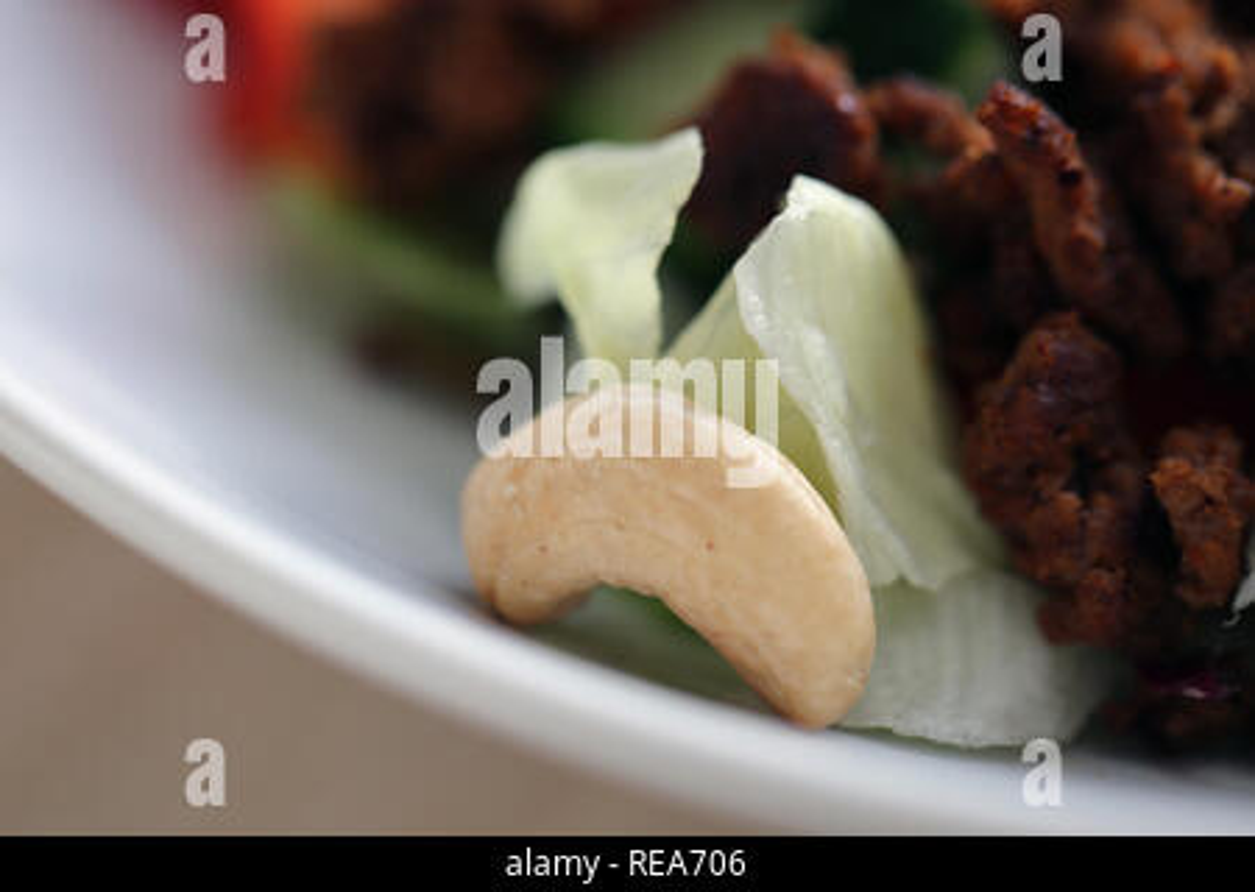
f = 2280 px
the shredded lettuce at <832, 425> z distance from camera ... 0.130 meters
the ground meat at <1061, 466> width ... 0.010 meters
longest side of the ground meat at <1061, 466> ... 0.018 meters
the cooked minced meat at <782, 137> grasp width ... 0.012 meters
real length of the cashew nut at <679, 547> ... 0.023 meters
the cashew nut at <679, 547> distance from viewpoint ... 0.121 meters
